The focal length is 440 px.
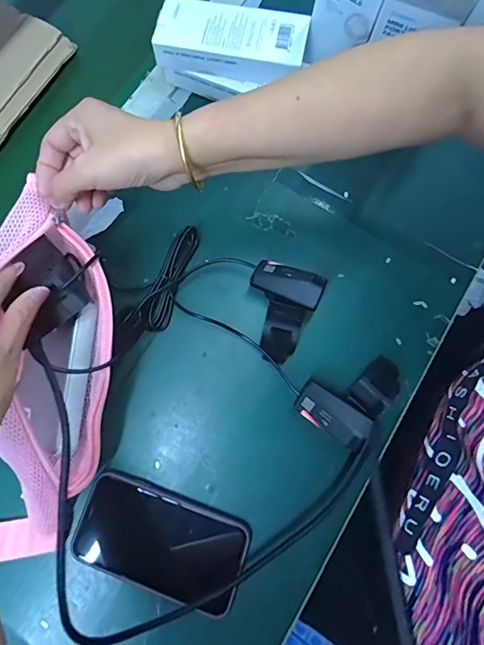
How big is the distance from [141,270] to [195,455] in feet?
0.64

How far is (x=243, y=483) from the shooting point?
1.473ft

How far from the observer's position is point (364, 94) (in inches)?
11.21

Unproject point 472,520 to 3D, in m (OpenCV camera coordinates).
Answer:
(0.123, 0.103, 0.261)

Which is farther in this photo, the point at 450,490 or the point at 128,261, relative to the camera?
the point at 128,261

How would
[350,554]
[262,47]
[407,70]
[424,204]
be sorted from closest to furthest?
[407,70] < [262,47] < [424,204] < [350,554]

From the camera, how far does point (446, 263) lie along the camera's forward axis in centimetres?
47.8

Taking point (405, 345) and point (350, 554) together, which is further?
point (350, 554)

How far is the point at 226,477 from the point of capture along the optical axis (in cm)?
44.9

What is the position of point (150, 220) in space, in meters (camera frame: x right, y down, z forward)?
(-0.102, -0.115, 0.468)

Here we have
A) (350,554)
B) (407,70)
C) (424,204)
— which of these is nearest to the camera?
(407,70)

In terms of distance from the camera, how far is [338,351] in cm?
46.8

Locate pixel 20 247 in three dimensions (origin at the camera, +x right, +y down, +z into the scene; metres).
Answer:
(-0.190, -0.065, 0.360)

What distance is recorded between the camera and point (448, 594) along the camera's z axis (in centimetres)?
25.1

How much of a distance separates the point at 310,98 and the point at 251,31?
0.21m

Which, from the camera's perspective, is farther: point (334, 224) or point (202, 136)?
point (334, 224)

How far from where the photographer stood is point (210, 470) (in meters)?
0.45

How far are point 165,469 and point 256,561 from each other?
0.371 ft

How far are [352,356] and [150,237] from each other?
0.25m

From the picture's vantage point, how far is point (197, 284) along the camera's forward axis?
46.4 centimetres

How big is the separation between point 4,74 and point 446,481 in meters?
0.62

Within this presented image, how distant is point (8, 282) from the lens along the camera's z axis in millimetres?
337

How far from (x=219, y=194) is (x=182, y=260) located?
93 mm
